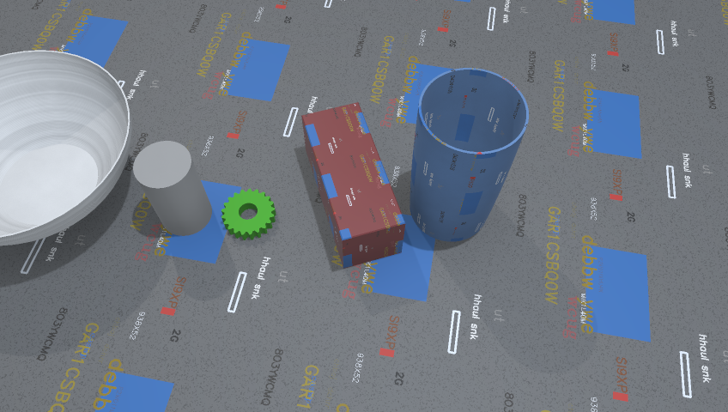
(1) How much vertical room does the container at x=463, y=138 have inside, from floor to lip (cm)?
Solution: 12.9 cm.
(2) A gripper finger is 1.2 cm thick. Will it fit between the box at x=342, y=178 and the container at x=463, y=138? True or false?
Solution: True.
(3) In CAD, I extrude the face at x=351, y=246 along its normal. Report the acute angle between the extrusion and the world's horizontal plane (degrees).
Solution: 0°.
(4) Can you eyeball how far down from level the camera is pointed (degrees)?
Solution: 60°.
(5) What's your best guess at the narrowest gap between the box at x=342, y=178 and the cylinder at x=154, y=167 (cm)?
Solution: 9.3 cm.
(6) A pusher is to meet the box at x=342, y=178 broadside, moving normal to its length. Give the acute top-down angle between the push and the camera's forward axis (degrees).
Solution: 73°.
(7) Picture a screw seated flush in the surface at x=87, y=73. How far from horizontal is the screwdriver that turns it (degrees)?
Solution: 19°.
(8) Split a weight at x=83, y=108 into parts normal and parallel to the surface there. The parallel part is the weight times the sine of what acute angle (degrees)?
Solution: 48°.
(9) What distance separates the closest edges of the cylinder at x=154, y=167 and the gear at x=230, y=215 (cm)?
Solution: 1.1 cm.
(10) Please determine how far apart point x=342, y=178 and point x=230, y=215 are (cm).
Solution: 10.4 cm.
